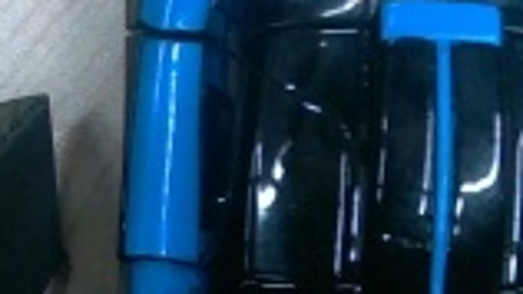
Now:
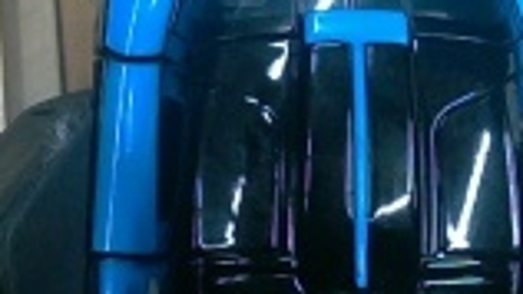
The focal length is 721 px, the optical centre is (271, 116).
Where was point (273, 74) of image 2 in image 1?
moved
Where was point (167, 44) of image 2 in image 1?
moved
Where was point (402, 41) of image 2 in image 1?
moved
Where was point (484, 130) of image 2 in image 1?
moved
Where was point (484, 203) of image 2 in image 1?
moved
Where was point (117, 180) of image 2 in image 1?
moved
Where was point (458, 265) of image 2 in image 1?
moved
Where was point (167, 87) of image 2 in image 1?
moved
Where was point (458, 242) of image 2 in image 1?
moved
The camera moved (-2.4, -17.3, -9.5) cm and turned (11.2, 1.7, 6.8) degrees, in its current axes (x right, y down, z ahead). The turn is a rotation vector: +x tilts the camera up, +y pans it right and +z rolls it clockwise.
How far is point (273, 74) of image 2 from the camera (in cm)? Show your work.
Match in image 1: it moved, so can't triangulate
Depth by eye ≈ 8.4 cm
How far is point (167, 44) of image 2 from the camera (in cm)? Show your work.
Match in image 1: it moved, so can't triangulate
Depth by eye ≈ 8.7 cm
